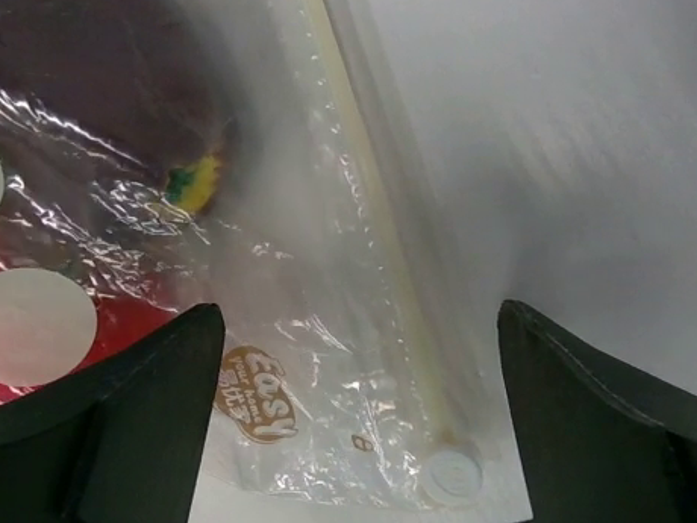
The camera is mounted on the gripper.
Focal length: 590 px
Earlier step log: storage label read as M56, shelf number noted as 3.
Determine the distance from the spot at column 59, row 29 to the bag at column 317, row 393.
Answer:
11.8cm.
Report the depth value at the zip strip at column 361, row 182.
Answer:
15.7cm.
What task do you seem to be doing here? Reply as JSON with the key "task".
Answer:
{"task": "handling a zip bag, probably reaching for the slider at the end of its strip to open or close it"}
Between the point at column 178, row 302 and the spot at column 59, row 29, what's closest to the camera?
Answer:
The spot at column 59, row 29.
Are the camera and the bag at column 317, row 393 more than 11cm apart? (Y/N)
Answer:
Y.
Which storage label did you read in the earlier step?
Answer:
Label M56
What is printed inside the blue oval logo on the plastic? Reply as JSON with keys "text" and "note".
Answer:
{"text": "Easy", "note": "The oval logo is brown, not blue."}
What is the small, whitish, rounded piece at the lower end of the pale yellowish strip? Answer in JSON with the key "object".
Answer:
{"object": "what looks like the slider or end tab of the zip strip"}
